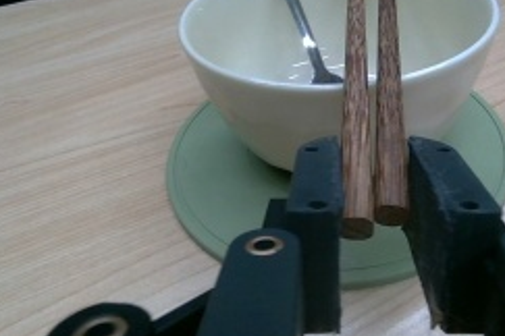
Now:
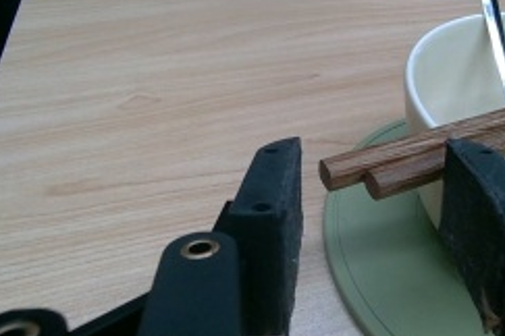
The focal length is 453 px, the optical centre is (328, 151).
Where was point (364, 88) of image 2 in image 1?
hidden
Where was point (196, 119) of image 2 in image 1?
[61, 110]
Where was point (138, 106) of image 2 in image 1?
[7, 110]
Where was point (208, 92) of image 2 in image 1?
[74, 86]
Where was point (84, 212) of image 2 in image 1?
out of view
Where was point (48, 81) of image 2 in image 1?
out of view
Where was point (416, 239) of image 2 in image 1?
[246, 164]
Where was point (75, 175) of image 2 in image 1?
out of view
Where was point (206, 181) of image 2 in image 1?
[67, 157]
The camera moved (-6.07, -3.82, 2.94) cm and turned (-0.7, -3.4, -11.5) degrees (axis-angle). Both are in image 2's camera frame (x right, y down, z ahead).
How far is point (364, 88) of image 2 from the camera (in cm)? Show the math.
Same point in image 1: hidden, so can't triangulate
Estimated depth ≈ 26.7 cm
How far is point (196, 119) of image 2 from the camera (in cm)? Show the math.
Same point in image 1: (61, 110)
Lens distortion: small
Without the rotation = (61, 110) rotated by (0.7, 3.4, 11.5) degrees = (109, 58)
Parallax in x = 109 - 196 = -87 px
Pixels from centre = 109 - 328 = -219 px
Depth = (focal length · move right - pixels from centre · move ahead) / parallax = (453 · (-6.07) - (-219) · 2.94) / (-87) = (-2749.71 - (-643.86)) / (-87) = -2105.85 / (-87) = 24.2 cm
